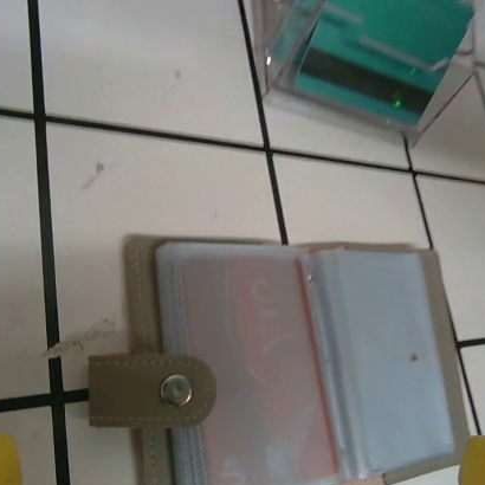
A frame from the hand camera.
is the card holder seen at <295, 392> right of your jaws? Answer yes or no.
yes
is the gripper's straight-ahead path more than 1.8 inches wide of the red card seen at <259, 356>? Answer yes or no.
no
